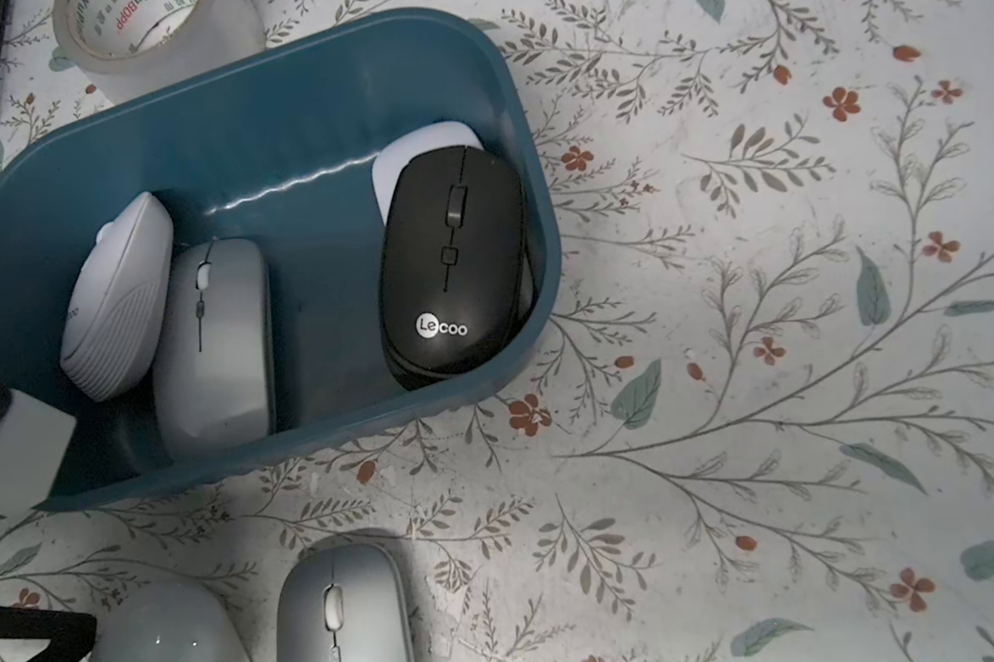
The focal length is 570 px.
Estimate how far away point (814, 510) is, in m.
0.237
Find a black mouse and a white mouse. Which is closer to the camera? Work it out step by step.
Black mouse: pixel (453, 237), depth ≈ 22.5 cm
White mouse: pixel (114, 311), depth ≈ 25.0 cm
Compare the depths: 22.5 < 25.0
Answer: black mouse
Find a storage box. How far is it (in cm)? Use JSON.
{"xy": [250, 146], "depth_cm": 28.2}
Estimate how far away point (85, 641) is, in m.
0.247
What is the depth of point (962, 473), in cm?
23.2
